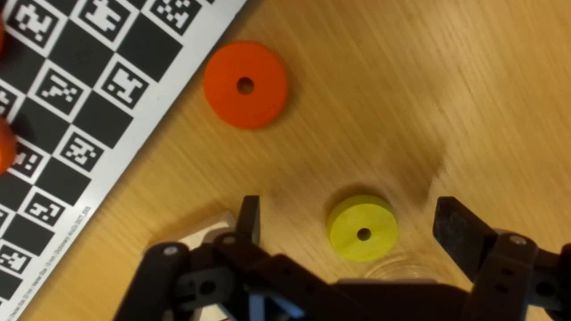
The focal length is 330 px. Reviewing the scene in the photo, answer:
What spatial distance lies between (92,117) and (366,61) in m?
0.126

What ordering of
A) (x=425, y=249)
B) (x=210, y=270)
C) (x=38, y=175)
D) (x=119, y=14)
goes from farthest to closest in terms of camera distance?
1. (x=425, y=249)
2. (x=38, y=175)
3. (x=119, y=14)
4. (x=210, y=270)

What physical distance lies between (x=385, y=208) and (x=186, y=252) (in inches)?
3.93

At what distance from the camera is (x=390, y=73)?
14.8 cm

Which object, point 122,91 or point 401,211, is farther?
point 401,211

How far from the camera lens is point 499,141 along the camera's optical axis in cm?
15.9

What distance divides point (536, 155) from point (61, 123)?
22.5 centimetres

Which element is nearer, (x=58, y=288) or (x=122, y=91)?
(x=122, y=91)

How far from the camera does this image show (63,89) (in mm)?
141

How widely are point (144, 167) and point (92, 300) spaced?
9.8 centimetres

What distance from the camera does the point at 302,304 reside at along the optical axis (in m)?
0.079

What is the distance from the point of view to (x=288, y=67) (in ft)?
0.483

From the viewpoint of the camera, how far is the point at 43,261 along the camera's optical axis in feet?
0.581

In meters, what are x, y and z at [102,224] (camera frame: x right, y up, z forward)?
(-0.100, -0.034, 0.178)

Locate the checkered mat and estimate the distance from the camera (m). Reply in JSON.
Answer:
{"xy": [147, 128], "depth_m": 0.150}

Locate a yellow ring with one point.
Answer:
[364, 219]

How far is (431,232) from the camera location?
17.9cm

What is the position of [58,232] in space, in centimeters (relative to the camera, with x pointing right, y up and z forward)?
(-11.9, -3.7, 17.0)

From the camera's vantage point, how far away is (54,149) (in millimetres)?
152
